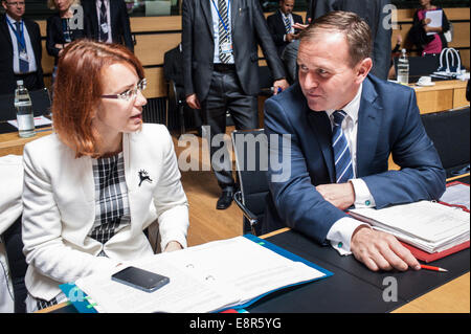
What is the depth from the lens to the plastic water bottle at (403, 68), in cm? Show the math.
Edge pixels: (403, 48), (402, 84)
True span across the line of sight ≈ 33.2 cm
Span in pixels = √((403 − 402)² + (84 − 48)²) = 36 px
Focal length ≈ 460 px
Distance = focal length × true span ÷ span in pixels = 460 × 33.2 ÷ 36 = 424.2 cm
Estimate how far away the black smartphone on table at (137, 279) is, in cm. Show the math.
Edge pixels: (117, 271), (163, 286)
True span across the line of sight ≈ 10.8 cm
Span in pixels = √((163 − 117)² + (286 − 271)²) = 48 px
Distance = focal length × true span ÷ span in pixels = 460 × 10.8 ÷ 48 = 103.5 cm
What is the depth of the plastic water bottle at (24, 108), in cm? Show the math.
Edge pixels: (19, 79), (27, 137)
True span across the line of sight ≈ 32.4 cm
Span in pixels = √((27 − 19)² + (137 − 79)²) = 59 px
Distance = focal length × true span ÷ span in pixels = 460 × 32.4 ÷ 59 = 252.6 cm
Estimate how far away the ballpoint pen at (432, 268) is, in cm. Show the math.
Edge pixels: (420, 266), (447, 270)
True span across the line of sight ≈ 6.6 cm
Span in pixels = √((447 − 420)² + (270 − 266)²) = 27 px
Distance = focal length × true span ÷ span in pixels = 460 × 6.6 ÷ 27 = 112.4 cm
